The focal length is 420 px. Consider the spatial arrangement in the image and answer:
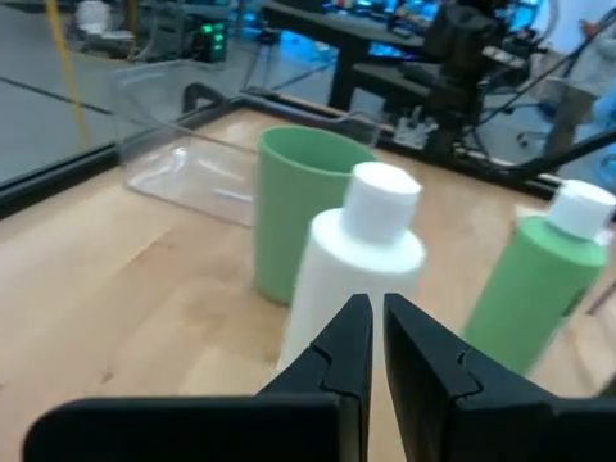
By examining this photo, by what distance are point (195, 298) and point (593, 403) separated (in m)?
0.306

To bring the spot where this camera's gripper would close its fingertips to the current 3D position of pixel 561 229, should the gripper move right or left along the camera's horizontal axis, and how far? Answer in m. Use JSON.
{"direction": "right", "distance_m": 0.115}

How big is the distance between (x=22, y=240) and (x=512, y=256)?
1.155ft

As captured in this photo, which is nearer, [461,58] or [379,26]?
[461,58]

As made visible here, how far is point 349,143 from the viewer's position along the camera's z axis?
1.053 feet

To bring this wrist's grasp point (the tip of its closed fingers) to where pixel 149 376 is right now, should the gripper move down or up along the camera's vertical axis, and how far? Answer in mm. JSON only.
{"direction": "down", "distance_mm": 67}

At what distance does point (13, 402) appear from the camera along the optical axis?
22.5 centimetres

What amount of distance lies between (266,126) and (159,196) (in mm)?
314

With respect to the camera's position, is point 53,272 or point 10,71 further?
point 10,71

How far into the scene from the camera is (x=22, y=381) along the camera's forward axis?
0.236 metres

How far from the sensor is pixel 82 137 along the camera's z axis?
2347 mm

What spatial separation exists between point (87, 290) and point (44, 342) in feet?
0.164

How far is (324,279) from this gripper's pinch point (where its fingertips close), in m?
0.065

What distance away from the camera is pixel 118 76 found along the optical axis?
400mm

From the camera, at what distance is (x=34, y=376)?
9.45 inches

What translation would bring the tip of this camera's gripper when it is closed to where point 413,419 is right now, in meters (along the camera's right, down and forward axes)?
(0.003, 0.016, -0.031)

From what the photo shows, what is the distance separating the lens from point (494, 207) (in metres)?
0.602

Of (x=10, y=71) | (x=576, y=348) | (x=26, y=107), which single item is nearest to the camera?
(x=576, y=348)

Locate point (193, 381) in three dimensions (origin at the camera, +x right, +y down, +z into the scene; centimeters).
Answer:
(-6.9, 9.2, 25.6)

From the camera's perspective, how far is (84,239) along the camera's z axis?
351mm

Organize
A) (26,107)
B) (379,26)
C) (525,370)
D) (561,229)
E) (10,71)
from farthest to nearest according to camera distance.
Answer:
(10,71) > (26,107) > (379,26) > (525,370) > (561,229)

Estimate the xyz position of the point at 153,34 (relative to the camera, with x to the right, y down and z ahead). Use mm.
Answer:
(-1383, -1772, 3836)

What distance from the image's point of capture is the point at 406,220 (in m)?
0.161

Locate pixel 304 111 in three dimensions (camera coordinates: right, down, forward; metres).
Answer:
(-0.004, -0.226, 0.787)

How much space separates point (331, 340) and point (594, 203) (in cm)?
18.6

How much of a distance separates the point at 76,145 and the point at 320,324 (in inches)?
96.69

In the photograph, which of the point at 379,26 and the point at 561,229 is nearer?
the point at 561,229
